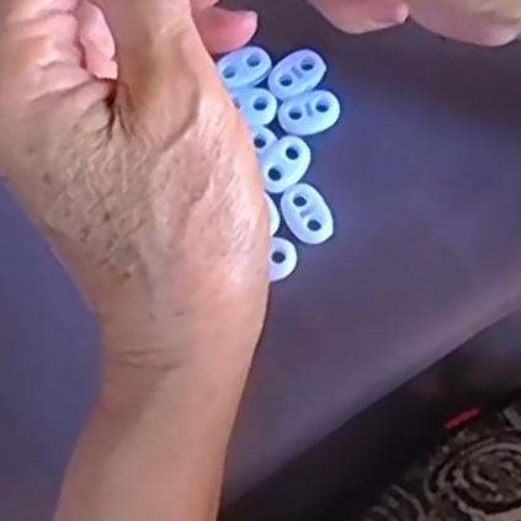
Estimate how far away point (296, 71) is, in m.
0.32
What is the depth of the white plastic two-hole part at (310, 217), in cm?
30.9
